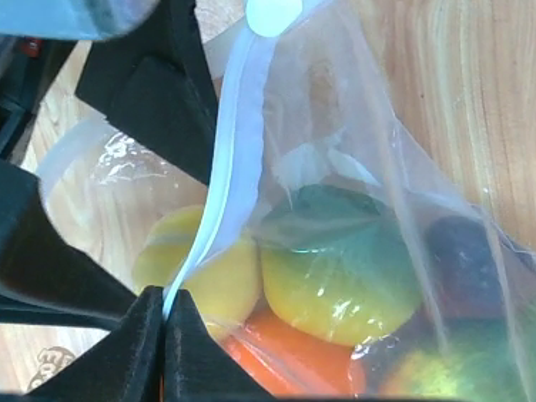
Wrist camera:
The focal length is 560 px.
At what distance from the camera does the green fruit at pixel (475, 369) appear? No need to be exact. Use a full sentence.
The camera sees the green fruit at pixel (475, 369) at a depth of 0.24 m.
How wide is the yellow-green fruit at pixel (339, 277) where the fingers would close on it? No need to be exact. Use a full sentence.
The yellow-green fruit at pixel (339, 277) measures 0.07 m across.
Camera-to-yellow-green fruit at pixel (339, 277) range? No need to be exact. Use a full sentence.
The yellow-green fruit at pixel (339, 277) has a depth from the camera of 0.24 m.
